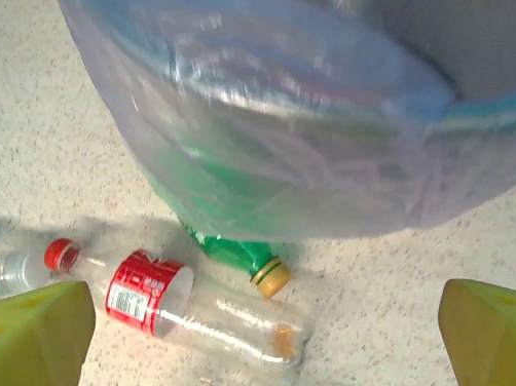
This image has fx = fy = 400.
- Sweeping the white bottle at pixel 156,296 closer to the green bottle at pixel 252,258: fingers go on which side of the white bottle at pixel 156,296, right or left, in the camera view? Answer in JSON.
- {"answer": "left"}
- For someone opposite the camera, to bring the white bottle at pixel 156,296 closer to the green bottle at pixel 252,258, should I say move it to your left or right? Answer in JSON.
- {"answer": "left"}
